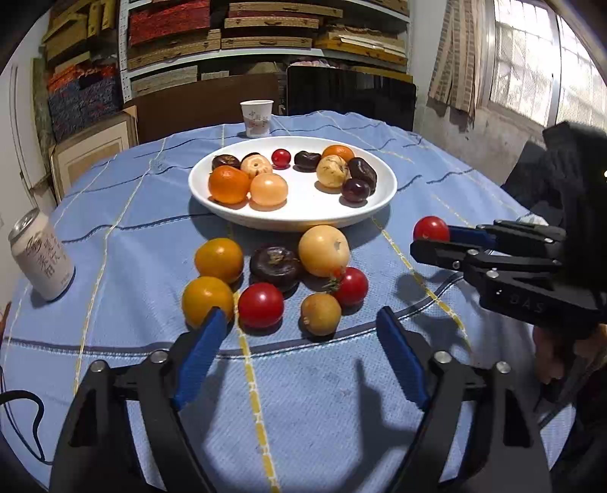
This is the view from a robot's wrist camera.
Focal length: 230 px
### Is the spot at (222, 318) in front of the small brown fruit near (320, 314), as seen from the camera? Answer in JSON.
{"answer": true}

### Please tell me the depth of the red tomato near (431, 229) as seen from the camera. Report lengths in mm. Roughly is fine. Answer in JSON.
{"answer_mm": 150}

### distance camera the pale yellow fruit near (323, 250)
Report lengths in mm. Roughly is fine. Answer in JSON.
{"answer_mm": 172}

### Which is further off, the blue checked cloth near (304, 398) or the dark fruit near (275, 262)? Answer in JSON.
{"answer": "dark fruit"}

### Please tell me the depth of the paper cup near (257, 118) as seen from the camera. Report lengths in mm. Roughly is fine. Answer in JSON.
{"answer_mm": 440}

### Estimate the camera's range to the spot at (303, 405). Report lengths in mm. Roughly is fine. Answer in JSON.
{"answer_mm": 117}

### What's the depth of the spot at (247, 83) in this frame in mm? Roughly is fine. Answer in JSON.
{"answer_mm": 1034}

